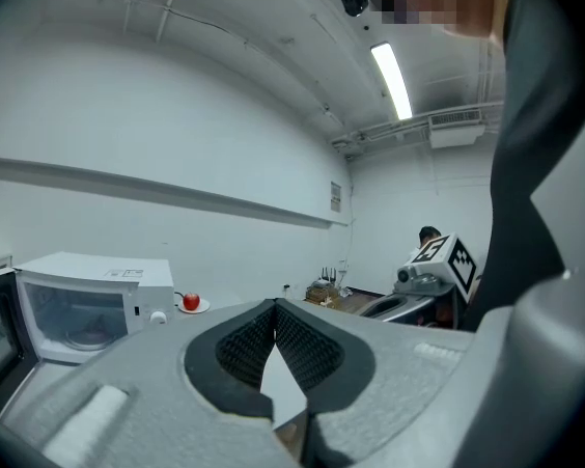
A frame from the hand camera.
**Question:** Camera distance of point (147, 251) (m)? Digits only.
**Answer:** 1.01

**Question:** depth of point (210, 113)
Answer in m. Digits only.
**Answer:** 1.16

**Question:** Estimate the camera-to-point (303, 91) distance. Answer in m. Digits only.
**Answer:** 1.67

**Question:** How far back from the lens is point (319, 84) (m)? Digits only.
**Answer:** 1.72

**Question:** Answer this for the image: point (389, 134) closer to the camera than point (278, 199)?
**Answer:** No.

